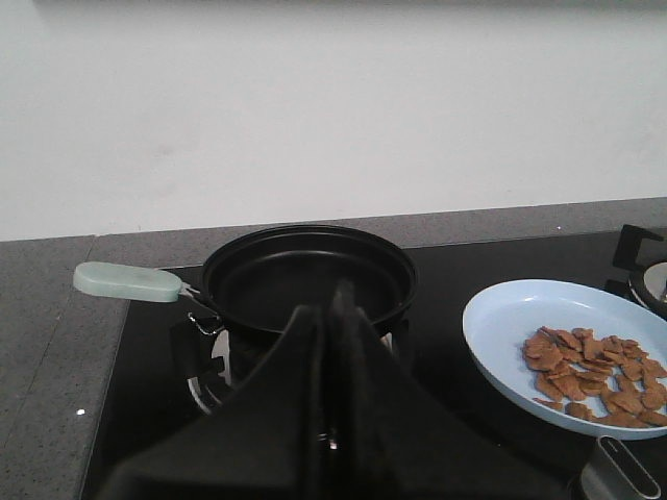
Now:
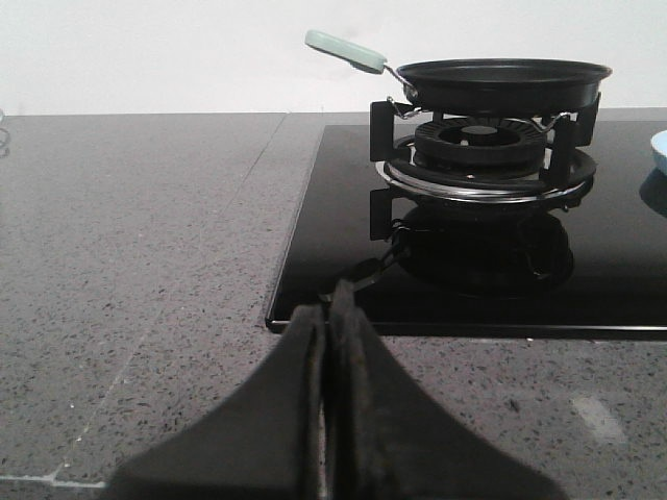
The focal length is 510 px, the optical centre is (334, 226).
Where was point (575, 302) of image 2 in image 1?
out of view
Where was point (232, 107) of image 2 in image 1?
[25, 234]
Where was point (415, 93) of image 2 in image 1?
[218, 322]
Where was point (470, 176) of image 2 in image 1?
hidden
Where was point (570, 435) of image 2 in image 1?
out of view
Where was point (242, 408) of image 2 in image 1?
on the gripper
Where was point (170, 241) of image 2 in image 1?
out of view
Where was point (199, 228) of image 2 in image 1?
out of view
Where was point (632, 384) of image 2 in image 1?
out of view
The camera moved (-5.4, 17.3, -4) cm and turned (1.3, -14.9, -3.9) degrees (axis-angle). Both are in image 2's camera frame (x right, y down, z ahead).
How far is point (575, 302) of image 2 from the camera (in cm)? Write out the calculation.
Match in image 1: out of view, so can't triangulate
Depth: about 26.4 cm
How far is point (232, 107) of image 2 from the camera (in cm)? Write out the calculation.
Match in image 1: (25, 234)
Lens distortion: small
Without the rotation = (25, 234) rotated by (-1.3, 14.9, 3.9) degrees = (184, 230)
Shift in y = 230 - 107 = 123 px
Pixels from centre = 230 - 226 = 4 px
Depth = (focal length * move down - pixels from centre * move ahead) / shift = (510 * 17.3 - 4 * (-4)) / 123 = (8823 - (-16)) / 123 = 8839 / 123 = 71.9 cm
